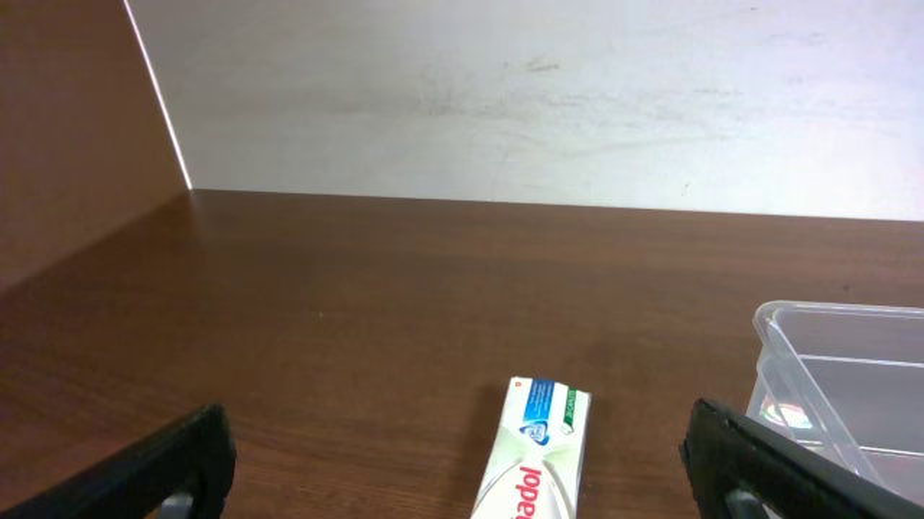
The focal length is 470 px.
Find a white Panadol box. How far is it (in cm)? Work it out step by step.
Pixel: (530, 480)
Opposite edges: (493, 447), (580, 458)
Span in pixels = sqrt((580 - 493)^2 + (458 - 447)^2) = 88 px
Real span ≈ 4.8 cm
Distance = focal length * real span / span in pixels = 470 * 4.8 / 88 = 25.6 cm
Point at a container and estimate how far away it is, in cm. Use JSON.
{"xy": [839, 388], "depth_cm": 26.5}
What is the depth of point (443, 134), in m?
0.607
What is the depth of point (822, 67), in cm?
49.2
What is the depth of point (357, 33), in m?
0.566
